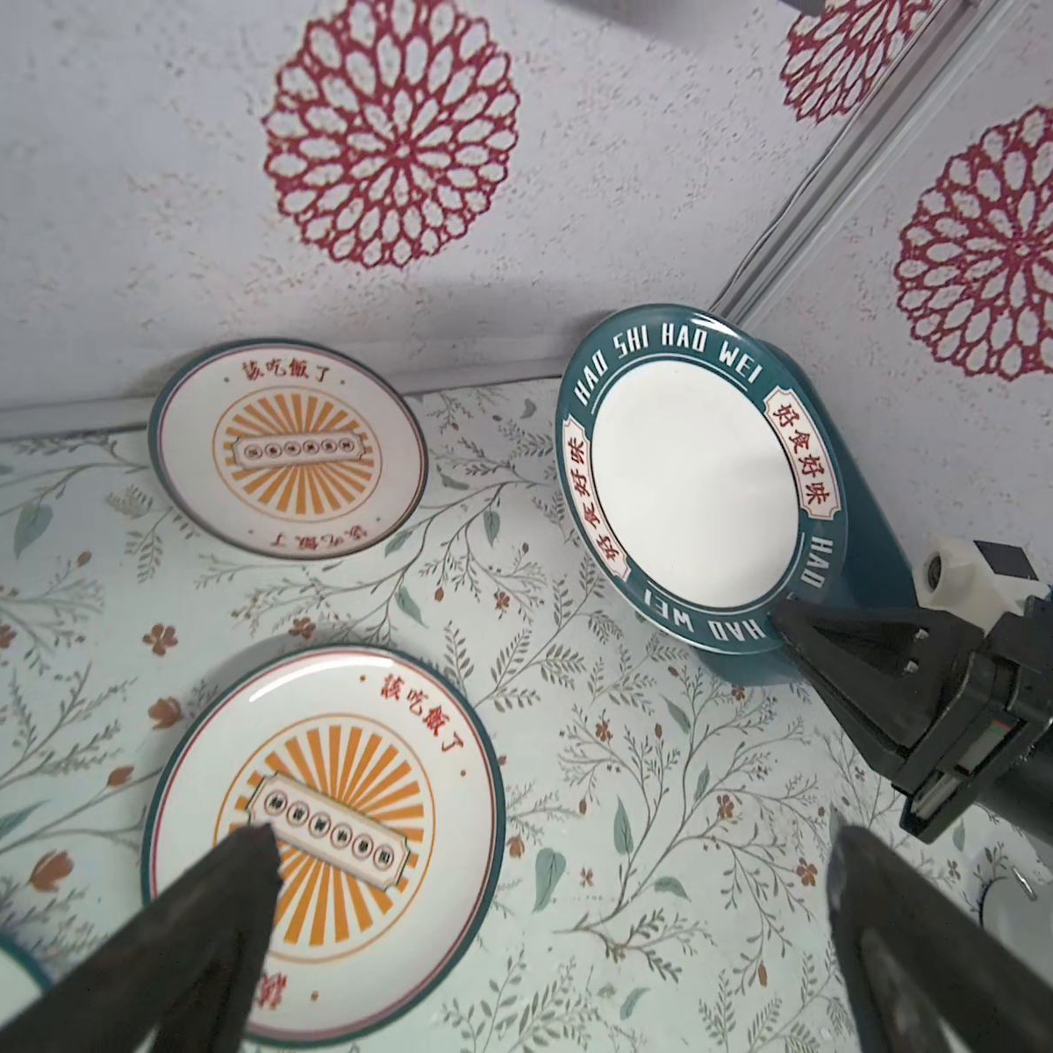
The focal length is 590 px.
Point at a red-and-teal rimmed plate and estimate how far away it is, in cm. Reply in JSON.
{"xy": [346, 751], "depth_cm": 33.9}
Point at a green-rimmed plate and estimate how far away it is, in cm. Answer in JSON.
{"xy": [697, 440], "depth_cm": 33.0}
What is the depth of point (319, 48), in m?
0.315
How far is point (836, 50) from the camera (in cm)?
49.4
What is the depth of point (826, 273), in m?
0.657
